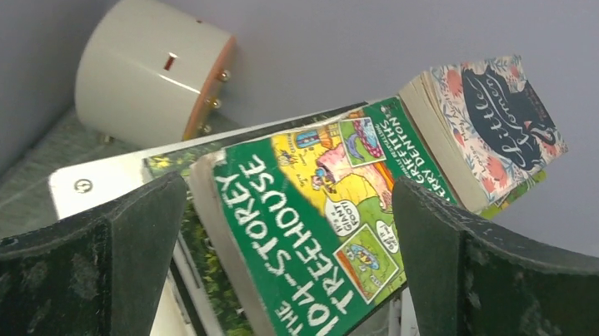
Suppose the white cylinder at [157, 55] leans over sideways onto the book at [494, 140]. Which side of the white cylinder at [157, 55] should be propped, right or left, camera's view? Answer in JSON.

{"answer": "right"}

Suppose the frame were flipped horizontally; would the book at [494, 140] then be rightward of the white cylinder at [157, 55]? Answer in JSON.

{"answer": "no"}

Suppose a radar at the camera lens pinged once. Would the echo off the white cylinder at [157, 55] arrive before the echo off the book at [494, 140]? Answer in JSON.

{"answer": "no"}

In a camera coordinate system whose z axis points into the scene, would the white cylinder at [157, 55] sit at a lower z than the book at [494, 140]? Answer in JSON.

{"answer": "no"}

